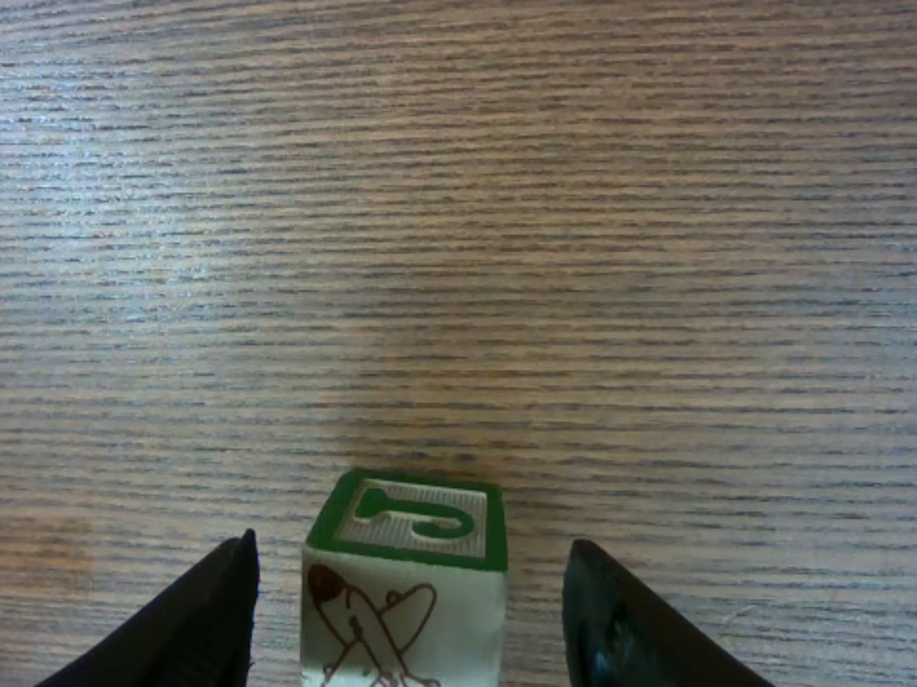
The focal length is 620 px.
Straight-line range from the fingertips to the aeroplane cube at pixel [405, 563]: 1.0cm.
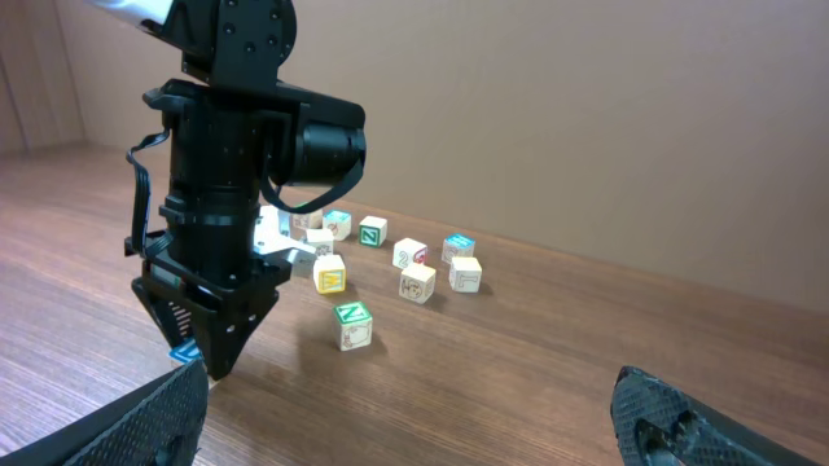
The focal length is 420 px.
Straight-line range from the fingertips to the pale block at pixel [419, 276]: 36.0cm.
